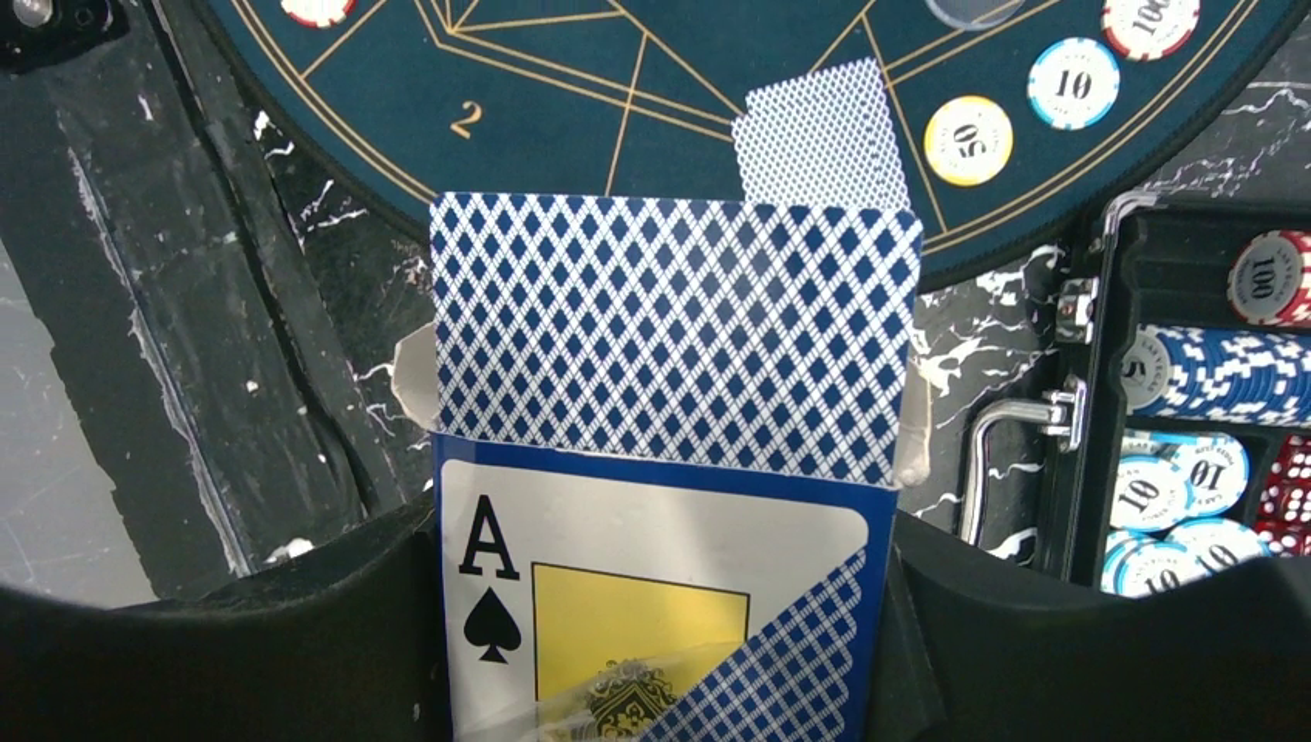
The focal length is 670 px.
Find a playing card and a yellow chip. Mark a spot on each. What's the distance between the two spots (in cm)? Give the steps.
Playing card: at (625, 563), depth ~ 8.9 cm
Yellow chip: at (967, 135), depth ~ 30.8 cm
Offset across the image ~ 20.1 cm
Depth offset = 30.8 - 8.9 = 21.9 cm
Total distance = sqrt(offset across the image**2 + depth offset**2) = sqrt(20.1**2 + 21.9**2) = 29.7 cm
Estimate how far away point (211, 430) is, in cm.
35.2
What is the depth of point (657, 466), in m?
0.086
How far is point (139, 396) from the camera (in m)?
0.350
